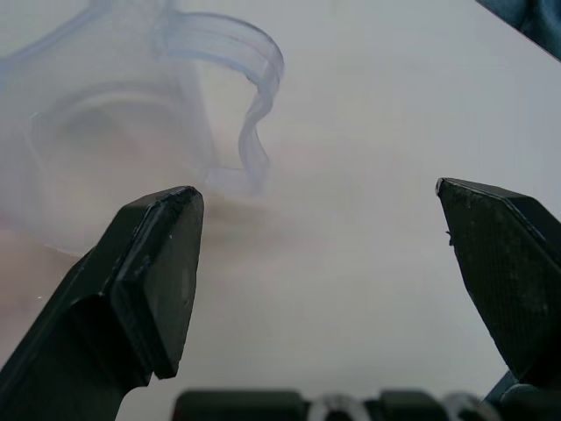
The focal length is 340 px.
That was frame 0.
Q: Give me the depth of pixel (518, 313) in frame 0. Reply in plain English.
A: Its depth is about 6.5 cm.
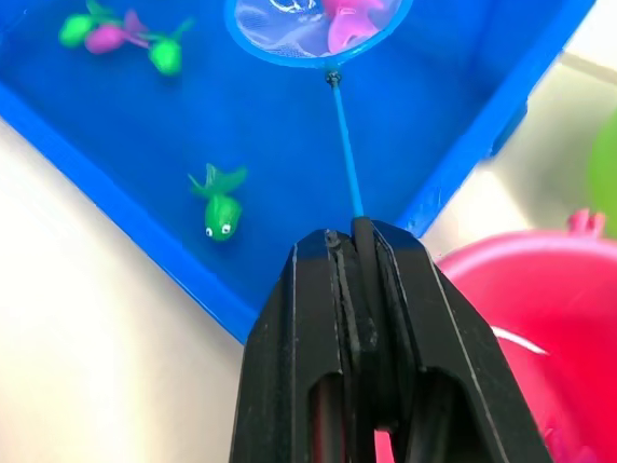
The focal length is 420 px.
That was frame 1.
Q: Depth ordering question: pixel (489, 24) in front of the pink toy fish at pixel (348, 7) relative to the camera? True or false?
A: false
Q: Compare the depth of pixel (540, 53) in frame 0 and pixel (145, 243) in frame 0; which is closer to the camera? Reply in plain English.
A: Going with pixel (145, 243) in frame 0.
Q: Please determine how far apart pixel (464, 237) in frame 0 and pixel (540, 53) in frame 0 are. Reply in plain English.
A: Straight line: 26.9 cm.
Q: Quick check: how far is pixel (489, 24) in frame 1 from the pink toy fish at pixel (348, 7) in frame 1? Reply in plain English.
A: Roughly 8.5 cm in a straight line.
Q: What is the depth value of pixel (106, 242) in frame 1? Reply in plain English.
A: Roughly 24.8 cm from the viewpoint.
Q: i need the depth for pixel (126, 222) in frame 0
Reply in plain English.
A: It's roughly 6.7 cm from the lens.
